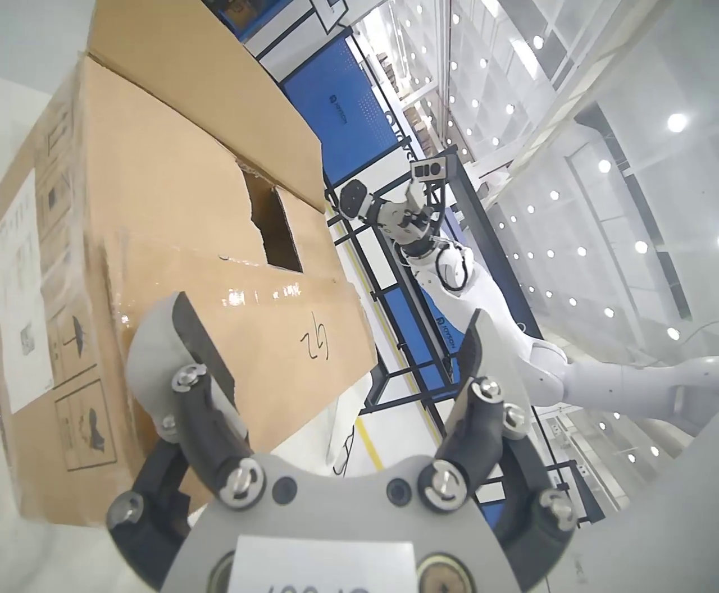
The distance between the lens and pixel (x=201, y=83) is 20.3cm.
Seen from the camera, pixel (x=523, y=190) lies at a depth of 602.5cm.
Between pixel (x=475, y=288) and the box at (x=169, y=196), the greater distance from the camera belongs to pixel (x=475, y=288).
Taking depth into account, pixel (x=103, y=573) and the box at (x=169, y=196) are 25.1cm apart.
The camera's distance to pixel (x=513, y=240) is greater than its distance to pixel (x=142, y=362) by 629.2cm.
